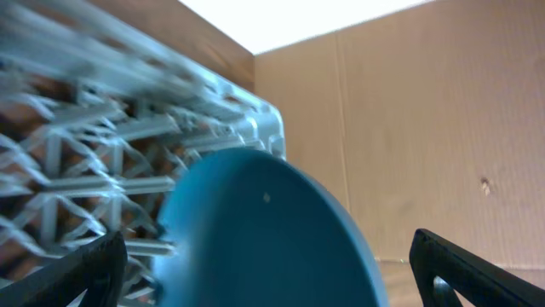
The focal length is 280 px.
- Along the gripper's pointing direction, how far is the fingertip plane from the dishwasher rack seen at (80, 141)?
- 14.6 cm
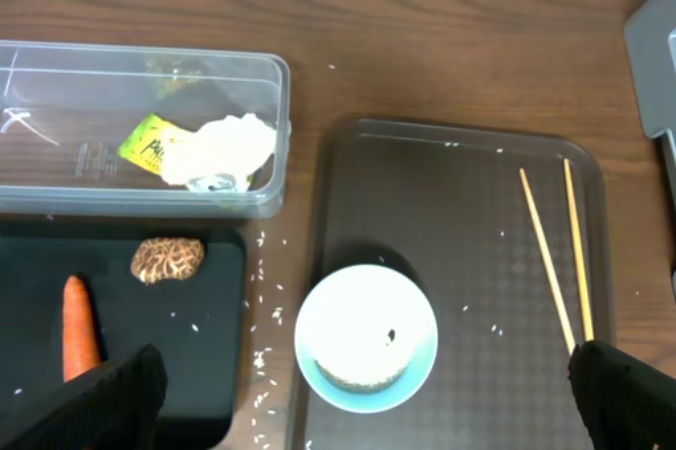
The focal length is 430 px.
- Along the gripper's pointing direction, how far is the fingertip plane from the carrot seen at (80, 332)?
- 21.2 cm
